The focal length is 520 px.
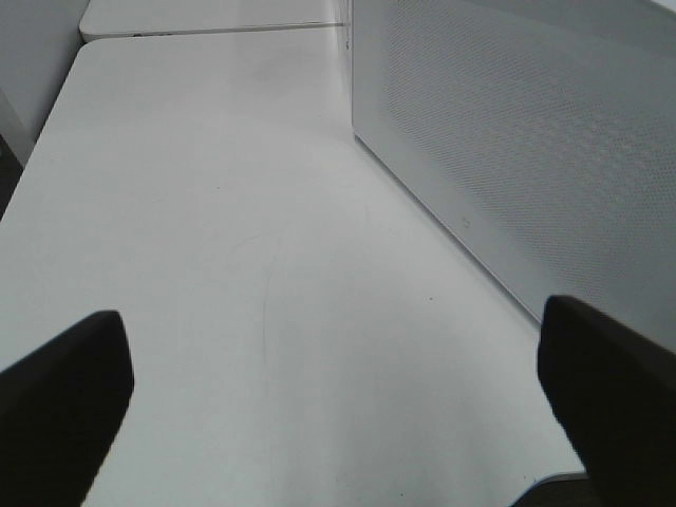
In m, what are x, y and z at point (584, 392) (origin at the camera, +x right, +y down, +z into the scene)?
(0.050, 0.033, 0.106)

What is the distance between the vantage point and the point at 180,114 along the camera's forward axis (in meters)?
0.589

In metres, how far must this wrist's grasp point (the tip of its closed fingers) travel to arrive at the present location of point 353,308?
0.301

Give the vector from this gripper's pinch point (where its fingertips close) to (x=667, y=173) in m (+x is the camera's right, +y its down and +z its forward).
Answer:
(0.160, -0.059, 0.134)

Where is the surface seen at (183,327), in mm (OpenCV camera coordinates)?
(-121, 77, 413)

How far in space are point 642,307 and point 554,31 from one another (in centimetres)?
16.3

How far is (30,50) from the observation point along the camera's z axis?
582 mm

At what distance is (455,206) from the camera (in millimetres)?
438

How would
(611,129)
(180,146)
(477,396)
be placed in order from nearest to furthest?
(611,129) < (477,396) < (180,146)

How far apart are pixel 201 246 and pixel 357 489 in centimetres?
24.0

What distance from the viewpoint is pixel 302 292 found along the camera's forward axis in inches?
16.98

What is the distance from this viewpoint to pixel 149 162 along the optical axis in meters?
0.539

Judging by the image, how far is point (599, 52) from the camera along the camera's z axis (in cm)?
26.0

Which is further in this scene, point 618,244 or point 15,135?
point 15,135

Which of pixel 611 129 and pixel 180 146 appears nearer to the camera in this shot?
pixel 611 129

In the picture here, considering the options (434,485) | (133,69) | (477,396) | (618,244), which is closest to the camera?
(618,244)

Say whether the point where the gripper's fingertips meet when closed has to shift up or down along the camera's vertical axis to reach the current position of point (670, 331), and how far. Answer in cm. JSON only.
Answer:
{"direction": "down", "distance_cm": 2.4}

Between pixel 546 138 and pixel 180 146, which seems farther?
pixel 180 146

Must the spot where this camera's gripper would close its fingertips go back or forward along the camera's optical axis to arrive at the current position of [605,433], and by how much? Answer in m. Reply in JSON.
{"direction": "back", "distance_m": 0.021}

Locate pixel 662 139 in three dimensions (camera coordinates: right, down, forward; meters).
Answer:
(0.155, -0.043, 0.249)

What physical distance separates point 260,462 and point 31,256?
28.0cm

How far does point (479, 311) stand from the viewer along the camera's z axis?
0.415 meters

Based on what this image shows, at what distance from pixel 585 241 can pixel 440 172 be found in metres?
0.141

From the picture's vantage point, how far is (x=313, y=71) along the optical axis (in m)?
0.636

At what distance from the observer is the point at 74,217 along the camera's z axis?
1.616 ft

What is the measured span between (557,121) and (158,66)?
1.679ft

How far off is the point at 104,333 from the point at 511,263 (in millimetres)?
347
